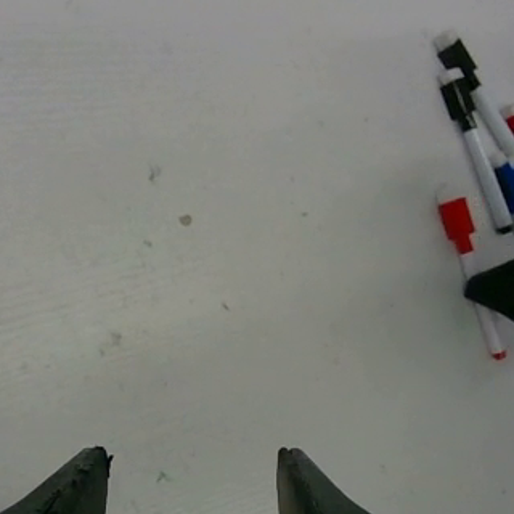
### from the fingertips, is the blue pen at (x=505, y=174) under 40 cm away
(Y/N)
Y

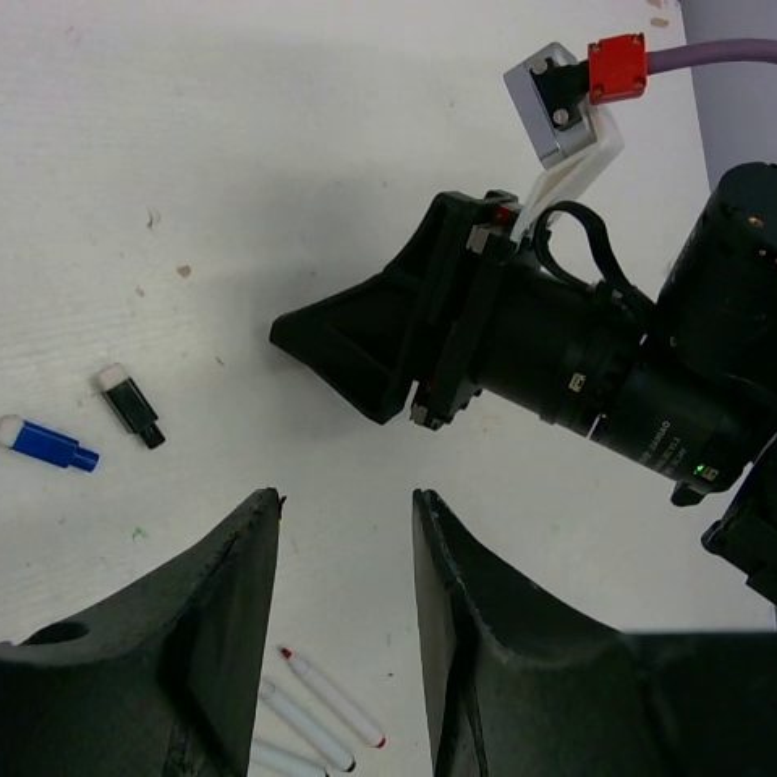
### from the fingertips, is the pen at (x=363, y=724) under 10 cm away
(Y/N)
N

